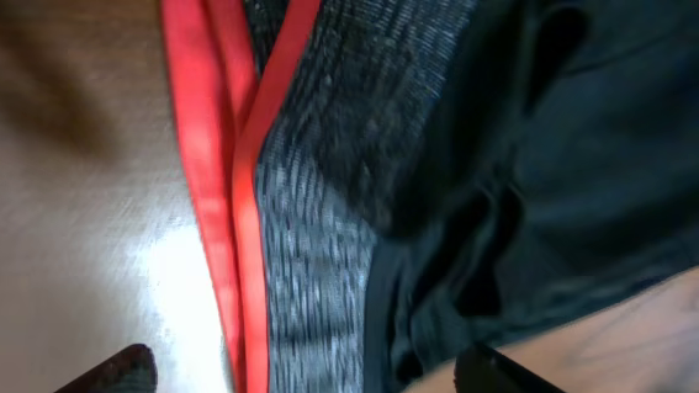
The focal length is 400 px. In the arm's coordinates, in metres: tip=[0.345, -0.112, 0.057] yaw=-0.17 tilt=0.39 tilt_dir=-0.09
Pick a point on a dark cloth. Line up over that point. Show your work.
Dark cloth: at (546, 202)
Going straight down, the gripper lands at: (252, 270)
Gap right in the picture ≈ 0.159 m
Gap up in the picture ≈ -0.004 m
Picture right, in the arm's axes = (cos(yaw), sin(yaw)) = (cos(-0.17), sin(-0.17)) = (0.986, -0.169)
Picture up, in the arm's axes = (-sin(yaw), cos(yaw)) = (0.169, 0.986)
Move = gap right × picture right + gap up × picture up = 0.159 × (0.986, -0.169) + (-0.004) × (0.169, 0.986) = (0.156, -0.031) m
Target = tip + move = (0.345, -0.112) + (0.156, -0.031) = (0.501, -0.143) m
Distance to move = √(0.156² + (-0.031)²) = 0.159 m
Lined up already (within 0.02 m)? 0.159 ≥ 0.02, so no
